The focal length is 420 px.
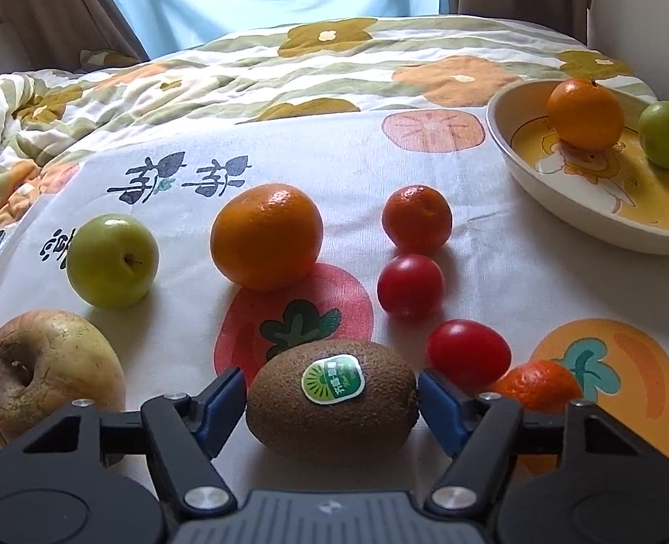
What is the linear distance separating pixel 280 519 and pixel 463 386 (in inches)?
4.51

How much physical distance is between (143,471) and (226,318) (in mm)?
92

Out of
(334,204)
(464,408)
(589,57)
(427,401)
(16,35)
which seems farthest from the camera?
(16,35)

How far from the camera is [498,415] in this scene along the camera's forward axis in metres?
0.085

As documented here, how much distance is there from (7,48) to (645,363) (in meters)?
1.869

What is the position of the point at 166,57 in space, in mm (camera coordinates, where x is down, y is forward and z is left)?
(-672, 1120, 522)

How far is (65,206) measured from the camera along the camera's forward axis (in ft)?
1.038

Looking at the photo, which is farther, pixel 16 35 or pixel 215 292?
pixel 16 35

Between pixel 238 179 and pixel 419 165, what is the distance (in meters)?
0.130

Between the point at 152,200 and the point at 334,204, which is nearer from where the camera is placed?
the point at 334,204

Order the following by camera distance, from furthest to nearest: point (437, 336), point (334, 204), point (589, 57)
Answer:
point (589, 57), point (334, 204), point (437, 336)

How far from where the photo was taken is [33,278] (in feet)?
0.841

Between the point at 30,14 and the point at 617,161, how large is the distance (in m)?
1.892

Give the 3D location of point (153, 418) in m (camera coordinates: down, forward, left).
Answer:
(0.032, 0.082, 0.040)

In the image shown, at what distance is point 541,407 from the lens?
128mm

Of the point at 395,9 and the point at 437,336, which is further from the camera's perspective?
the point at 395,9

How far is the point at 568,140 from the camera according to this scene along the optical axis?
0.859ft

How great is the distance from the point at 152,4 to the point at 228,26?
13.07 inches

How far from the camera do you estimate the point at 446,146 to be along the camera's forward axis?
294mm

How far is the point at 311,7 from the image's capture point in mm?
1336

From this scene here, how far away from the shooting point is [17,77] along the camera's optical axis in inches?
32.43

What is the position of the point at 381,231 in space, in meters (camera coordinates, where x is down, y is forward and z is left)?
(-0.023, 0.240, -0.027)

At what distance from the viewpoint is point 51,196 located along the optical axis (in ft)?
1.078
